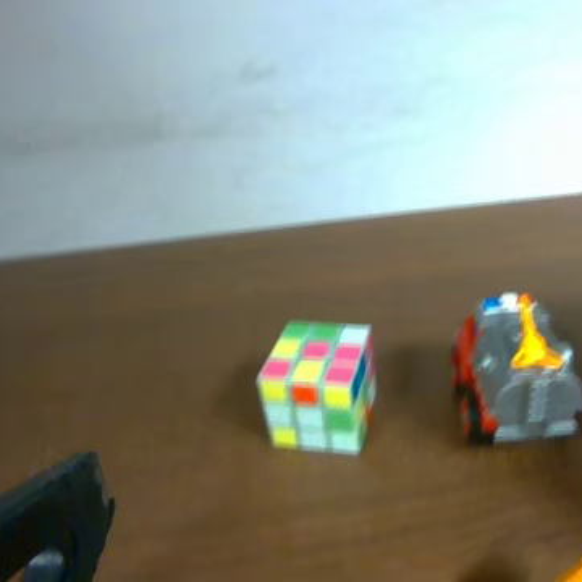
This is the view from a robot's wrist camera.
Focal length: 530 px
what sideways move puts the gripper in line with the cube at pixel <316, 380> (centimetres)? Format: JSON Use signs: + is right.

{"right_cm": -2.6}

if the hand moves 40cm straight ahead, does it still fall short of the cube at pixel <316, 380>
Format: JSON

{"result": false}

